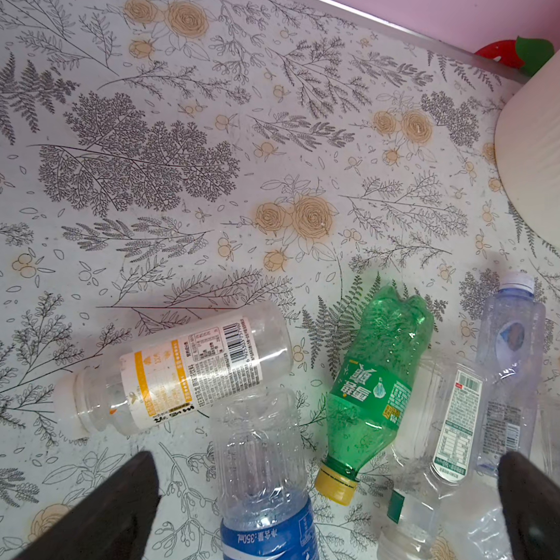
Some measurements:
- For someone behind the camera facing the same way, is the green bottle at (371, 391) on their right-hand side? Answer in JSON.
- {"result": "yes"}
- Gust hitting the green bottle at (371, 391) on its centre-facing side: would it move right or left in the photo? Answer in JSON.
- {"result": "right"}
